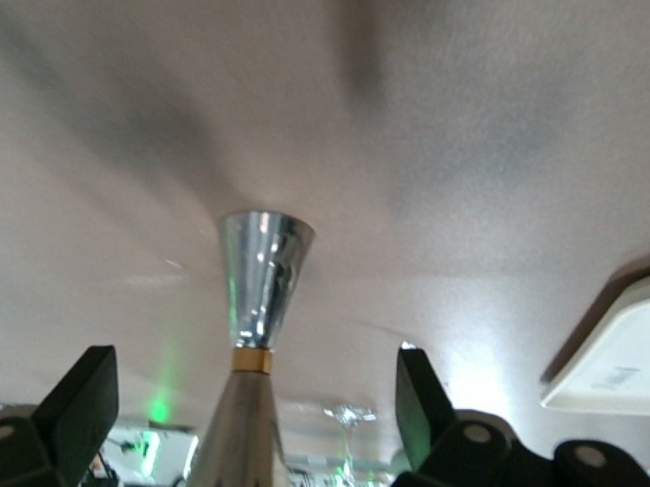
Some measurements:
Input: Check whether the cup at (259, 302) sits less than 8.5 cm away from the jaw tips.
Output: yes
